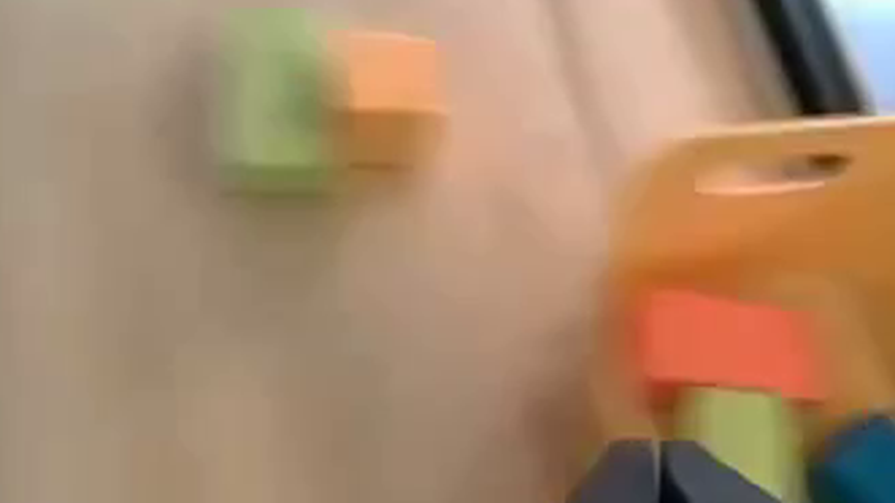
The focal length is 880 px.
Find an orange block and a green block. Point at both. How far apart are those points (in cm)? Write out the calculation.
Orange block: pixel (723, 344), depth ≈ 25.7 cm
Green block: pixel (742, 420), depth ≈ 24.5 cm
Offset in the image plane ≈ 2.1 cm
Depth offset = 25.7 − 24.5 = 1.2 cm
Total distance = √(offset in the image plane² + depth offset²) = √(2.1² + 1.2²) = 2.4 cm
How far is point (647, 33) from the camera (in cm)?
34.1
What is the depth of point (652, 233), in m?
0.23
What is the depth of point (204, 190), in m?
0.26
